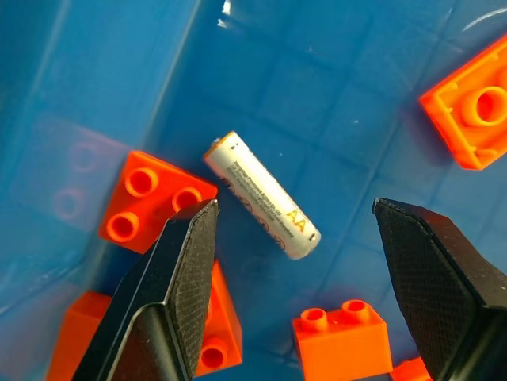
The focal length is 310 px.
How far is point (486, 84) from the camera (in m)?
0.112
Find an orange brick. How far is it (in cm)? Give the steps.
Pixel: (342, 343)
Opposite edges: (297, 350), (387, 333)
Apparent span = sqrt((387 - 297)^2 + (350 - 333)^2) = 92 px
Actual span ≈ 3.4 cm
Distance = focal length * actual span / apparent span = 310 * 3.4 / 92 = 11.5 cm
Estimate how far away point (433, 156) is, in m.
0.124
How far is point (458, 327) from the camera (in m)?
0.060
